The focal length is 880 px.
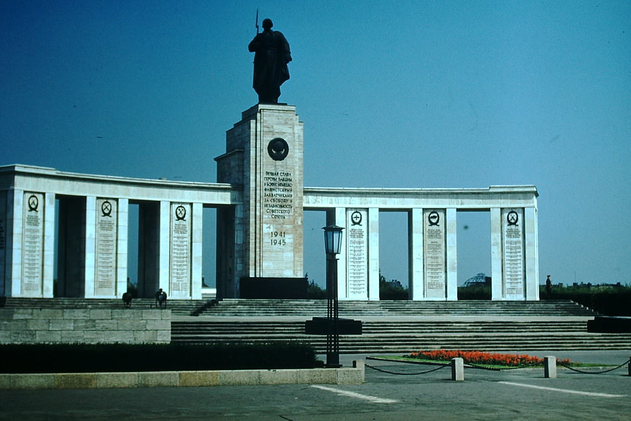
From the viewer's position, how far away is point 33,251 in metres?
45.1

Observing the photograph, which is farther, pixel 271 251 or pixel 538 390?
pixel 271 251

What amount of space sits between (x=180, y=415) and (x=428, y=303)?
116 ft

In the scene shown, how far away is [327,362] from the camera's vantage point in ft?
74.0

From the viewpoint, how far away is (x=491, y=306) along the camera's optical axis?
4945 centimetres

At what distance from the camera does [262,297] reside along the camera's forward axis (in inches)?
1896

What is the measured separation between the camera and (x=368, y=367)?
83.1 feet

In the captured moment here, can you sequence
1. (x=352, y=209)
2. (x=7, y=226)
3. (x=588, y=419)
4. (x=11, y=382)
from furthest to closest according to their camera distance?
(x=352, y=209) > (x=7, y=226) > (x=11, y=382) > (x=588, y=419)

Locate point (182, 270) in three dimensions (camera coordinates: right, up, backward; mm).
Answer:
(-7450, -3363, -49522)

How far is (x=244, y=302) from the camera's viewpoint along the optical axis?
45.2 m

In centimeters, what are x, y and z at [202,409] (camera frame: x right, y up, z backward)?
(-201, -352, -1561)

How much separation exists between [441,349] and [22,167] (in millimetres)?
24078

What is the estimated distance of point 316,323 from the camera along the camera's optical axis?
33.0 meters

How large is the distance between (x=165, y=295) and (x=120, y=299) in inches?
189

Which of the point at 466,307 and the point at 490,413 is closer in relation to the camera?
the point at 490,413

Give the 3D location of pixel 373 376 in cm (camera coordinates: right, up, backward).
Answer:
(147, -421, -2236)

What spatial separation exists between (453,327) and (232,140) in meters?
21.2

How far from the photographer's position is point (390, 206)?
173ft

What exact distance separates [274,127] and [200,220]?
22.1 ft

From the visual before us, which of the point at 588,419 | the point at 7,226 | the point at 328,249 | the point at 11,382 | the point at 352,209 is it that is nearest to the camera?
the point at 588,419

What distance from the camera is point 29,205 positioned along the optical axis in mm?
44994

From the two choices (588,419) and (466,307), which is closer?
(588,419)

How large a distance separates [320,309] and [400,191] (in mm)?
10740
